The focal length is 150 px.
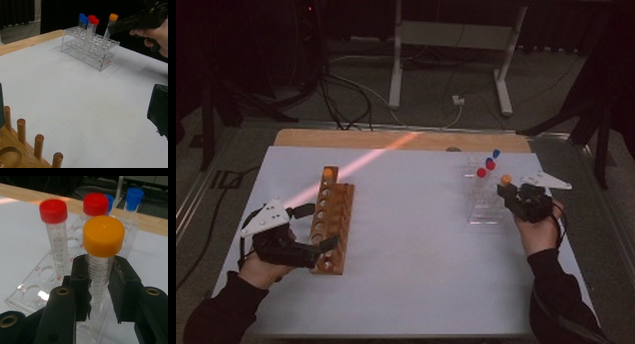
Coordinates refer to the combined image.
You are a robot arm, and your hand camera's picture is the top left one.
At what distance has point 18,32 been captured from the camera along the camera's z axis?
2158mm

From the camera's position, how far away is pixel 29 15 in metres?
2.465

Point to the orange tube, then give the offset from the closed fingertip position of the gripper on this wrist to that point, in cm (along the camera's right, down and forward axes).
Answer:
(110, 25), offset (7.8, -17.0, 32.3)

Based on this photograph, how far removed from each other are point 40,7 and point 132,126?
285.9 cm

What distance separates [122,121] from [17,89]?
0.755 ft

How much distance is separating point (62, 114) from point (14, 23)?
2472 mm

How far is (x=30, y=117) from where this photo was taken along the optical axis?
0.882ft

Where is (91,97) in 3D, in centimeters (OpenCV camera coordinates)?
(1.5, 3.1, 35.1)

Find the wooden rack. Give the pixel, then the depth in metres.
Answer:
[5,147], 0.133 metres

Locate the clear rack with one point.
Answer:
[90, 45]

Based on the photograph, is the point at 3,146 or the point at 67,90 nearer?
the point at 3,146

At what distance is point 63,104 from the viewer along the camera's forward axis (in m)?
0.316

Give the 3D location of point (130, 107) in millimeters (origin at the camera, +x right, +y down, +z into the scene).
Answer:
(100, 52, 353)

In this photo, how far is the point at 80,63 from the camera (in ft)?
1.534

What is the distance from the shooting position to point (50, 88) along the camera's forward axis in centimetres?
34.5

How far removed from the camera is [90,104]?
0.334 meters

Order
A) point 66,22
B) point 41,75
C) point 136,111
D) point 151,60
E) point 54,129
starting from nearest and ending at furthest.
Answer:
point 54,129 → point 136,111 → point 41,75 → point 151,60 → point 66,22

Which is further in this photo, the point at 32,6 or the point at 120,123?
the point at 32,6

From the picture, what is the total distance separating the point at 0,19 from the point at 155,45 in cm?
230.0

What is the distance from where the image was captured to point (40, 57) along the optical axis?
452mm
